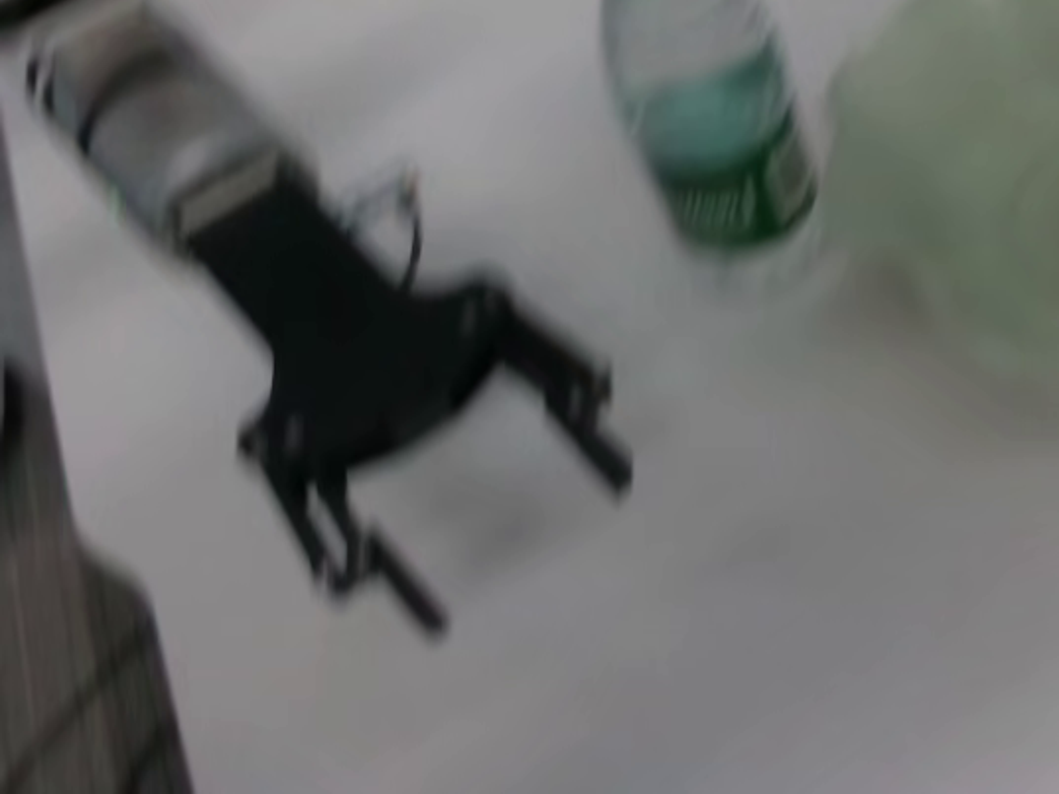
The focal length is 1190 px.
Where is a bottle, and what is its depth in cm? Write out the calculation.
Position in the image: (695, 64)
Edge pixels: (614, 97), (778, 42)
Apparent size = √((778 - 614)² + (97 - 42)²) = 173 px
True size ≈ 5.7 cm
Distance = focal length · true size / apparent size = 1190 · 5.7 / 173 = 39.2 cm
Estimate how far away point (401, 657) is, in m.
0.416
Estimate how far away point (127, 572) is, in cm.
47.0
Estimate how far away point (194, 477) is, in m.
0.489
